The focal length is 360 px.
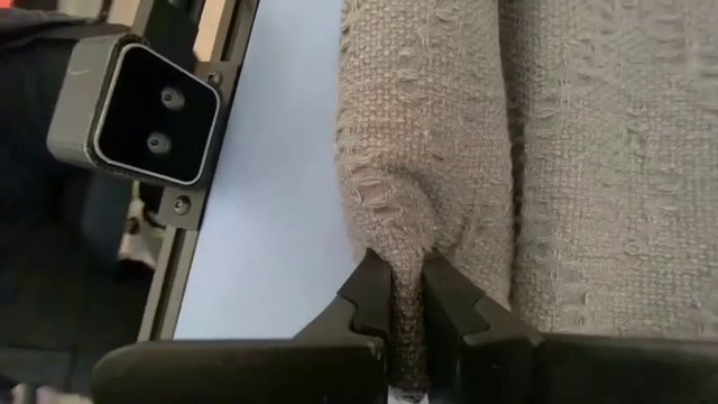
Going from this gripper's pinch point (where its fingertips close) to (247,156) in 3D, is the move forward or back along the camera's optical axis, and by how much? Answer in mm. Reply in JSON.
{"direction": "forward", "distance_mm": 50}

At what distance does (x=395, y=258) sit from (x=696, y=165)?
4.12 inches

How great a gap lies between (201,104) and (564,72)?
14.7 cm

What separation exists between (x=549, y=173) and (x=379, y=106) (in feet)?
0.210

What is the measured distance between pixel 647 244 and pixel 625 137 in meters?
0.036

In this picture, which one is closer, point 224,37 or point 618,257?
point 618,257

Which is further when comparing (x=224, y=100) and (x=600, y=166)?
(x=224, y=100)

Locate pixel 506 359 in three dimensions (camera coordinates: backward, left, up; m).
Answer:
(-0.050, -0.021, -0.022)

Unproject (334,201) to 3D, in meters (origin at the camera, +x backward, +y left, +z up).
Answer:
(-0.145, 0.010, 0.001)

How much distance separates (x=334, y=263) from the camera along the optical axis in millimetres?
141

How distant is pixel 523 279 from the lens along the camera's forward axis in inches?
4.78

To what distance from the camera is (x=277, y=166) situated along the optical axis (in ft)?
0.507

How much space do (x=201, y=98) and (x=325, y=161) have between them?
6.5cm

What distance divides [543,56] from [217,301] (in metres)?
0.158

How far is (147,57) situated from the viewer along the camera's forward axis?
14.1 cm

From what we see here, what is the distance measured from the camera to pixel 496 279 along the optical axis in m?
0.115

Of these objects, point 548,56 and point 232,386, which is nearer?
point 232,386

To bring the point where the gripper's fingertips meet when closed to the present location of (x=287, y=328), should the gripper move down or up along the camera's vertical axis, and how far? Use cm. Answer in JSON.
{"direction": "down", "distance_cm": 3.0}

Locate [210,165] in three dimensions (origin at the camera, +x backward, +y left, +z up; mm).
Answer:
(-167, 69, 17)

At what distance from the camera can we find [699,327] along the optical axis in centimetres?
10.8

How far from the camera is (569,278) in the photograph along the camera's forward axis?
0.382 ft

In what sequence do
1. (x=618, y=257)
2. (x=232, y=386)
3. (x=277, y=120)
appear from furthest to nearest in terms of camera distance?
1. (x=277, y=120)
2. (x=618, y=257)
3. (x=232, y=386)

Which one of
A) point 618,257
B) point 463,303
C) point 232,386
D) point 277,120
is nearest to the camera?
point 232,386

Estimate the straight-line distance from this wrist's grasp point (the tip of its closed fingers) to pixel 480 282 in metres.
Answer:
0.028

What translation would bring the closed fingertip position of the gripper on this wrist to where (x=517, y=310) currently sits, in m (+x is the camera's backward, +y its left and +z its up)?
(-0.011, -0.042, -0.017)

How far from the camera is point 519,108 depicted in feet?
0.430

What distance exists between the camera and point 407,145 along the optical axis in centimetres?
10.4
